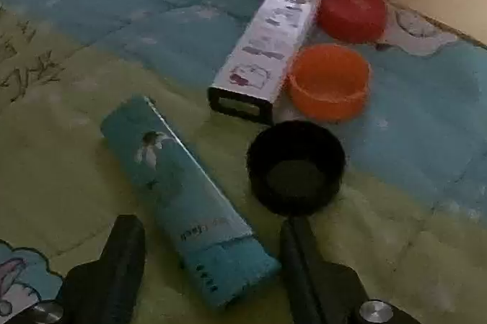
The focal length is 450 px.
Question: How wide must the gripper open to fit around the teal box?
Answer: I'd say 0.8 inches.

